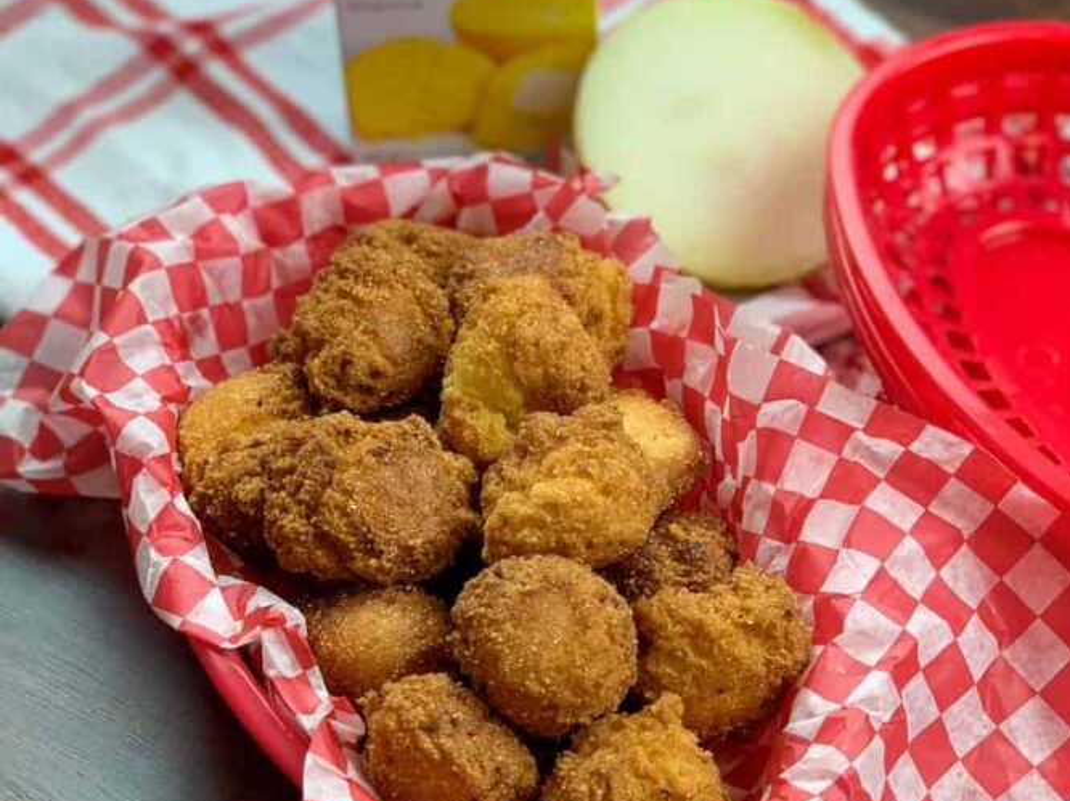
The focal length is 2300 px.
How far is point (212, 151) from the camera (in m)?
0.74
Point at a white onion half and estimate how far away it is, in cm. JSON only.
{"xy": [718, 129], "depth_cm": 70.6}
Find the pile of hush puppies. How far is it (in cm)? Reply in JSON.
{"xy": [497, 543], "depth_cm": 54.6}
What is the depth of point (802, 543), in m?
0.57
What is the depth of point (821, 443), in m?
0.58
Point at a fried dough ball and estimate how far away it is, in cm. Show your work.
Pixel: (370, 503)
Opposite edges: (264, 519), (471, 490)
Span in the image = √((471 − 264)² + (519 − 490)²) = 209 px
Physical span ≈ 5.0 cm
Distance from the camera = focal length × physical span / span in the image = 2300 × 5.0 / 209 = 55.0 cm
